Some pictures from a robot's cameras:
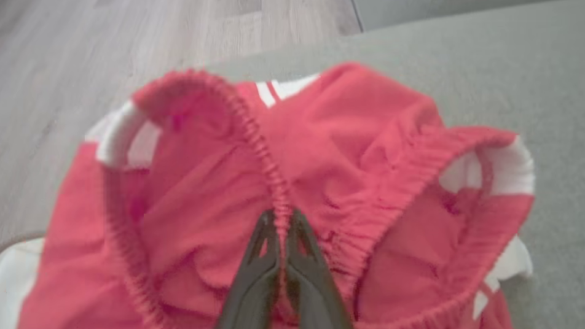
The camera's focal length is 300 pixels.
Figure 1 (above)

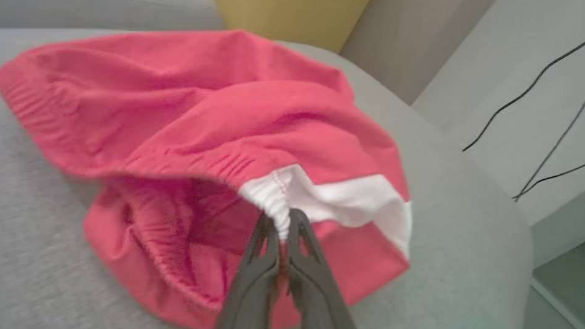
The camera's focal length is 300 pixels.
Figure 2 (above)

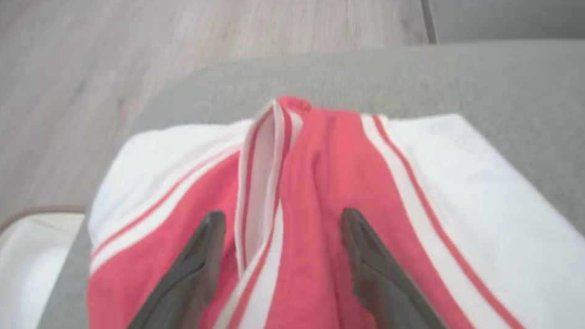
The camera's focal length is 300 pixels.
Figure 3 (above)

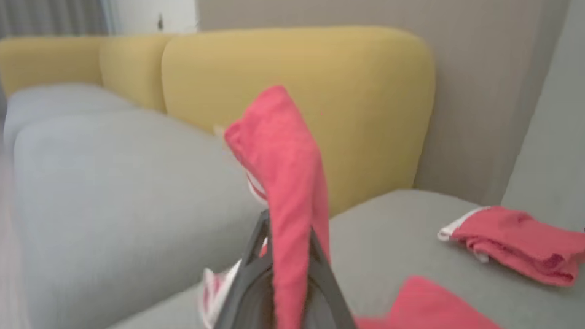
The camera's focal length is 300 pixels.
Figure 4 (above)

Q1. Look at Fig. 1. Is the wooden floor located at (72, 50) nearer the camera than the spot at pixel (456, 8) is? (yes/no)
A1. No

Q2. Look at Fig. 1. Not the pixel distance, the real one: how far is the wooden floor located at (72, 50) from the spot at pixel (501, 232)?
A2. It's about 144.3 centimetres.

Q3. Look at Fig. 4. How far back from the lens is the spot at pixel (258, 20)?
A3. About 130.4 centimetres.

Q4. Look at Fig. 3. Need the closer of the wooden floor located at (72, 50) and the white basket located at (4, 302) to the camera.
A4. Should be the white basket.

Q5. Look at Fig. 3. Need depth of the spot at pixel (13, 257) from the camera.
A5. It's 43.9 centimetres away.

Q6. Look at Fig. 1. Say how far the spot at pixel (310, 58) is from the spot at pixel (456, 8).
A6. 29.5 centimetres or so.

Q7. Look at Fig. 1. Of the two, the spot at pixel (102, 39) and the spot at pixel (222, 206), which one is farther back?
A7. The farther one is the spot at pixel (102, 39).

